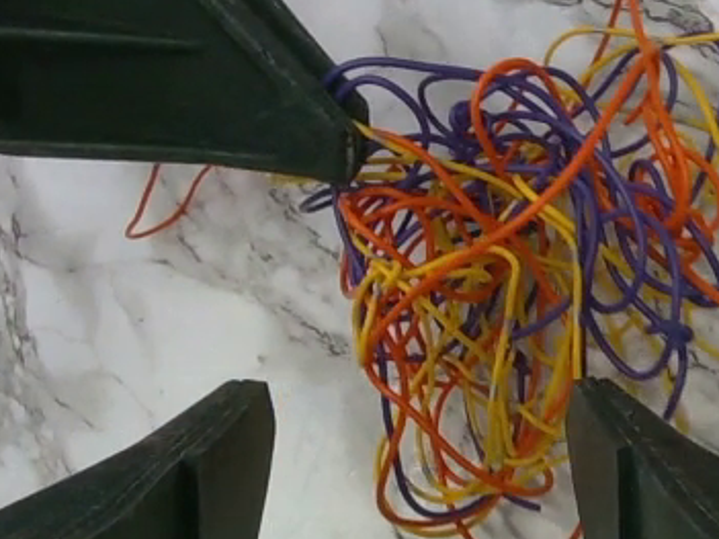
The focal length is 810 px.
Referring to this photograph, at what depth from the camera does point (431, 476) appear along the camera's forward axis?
21.5 cm

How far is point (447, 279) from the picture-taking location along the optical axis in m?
0.181

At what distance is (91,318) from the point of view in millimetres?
321

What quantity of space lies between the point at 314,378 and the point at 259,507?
0.115 m

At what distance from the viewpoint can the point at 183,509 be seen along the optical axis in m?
0.100

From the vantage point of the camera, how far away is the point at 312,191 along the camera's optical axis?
27.2 centimetres

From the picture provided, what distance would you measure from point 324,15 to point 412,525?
0.589ft

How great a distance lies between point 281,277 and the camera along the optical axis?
0.885 feet

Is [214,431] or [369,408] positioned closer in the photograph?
[214,431]

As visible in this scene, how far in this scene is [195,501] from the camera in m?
0.104

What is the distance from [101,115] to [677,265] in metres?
0.129

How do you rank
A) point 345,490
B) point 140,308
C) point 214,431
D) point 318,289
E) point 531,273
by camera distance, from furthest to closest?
point 140,308, point 318,289, point 345,490, point 531,273, point 214,431

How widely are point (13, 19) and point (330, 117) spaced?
64 mm

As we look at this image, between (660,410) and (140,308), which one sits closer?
(660,410)

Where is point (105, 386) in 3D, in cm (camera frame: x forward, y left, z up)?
(30.5, 9.2, -4.3)

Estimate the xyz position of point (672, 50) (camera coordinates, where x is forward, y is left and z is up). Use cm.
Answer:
(21.1, -8.5, 5.9)

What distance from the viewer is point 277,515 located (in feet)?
0.804

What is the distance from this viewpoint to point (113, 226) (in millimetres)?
328

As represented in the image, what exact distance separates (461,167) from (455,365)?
0.052 metres

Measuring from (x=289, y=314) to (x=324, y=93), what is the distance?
0.370 ft

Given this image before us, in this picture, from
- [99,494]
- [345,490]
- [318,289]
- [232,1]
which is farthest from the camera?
[318,289]

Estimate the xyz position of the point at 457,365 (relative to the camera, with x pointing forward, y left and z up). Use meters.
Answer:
(0.197, -0.024, -0.024)
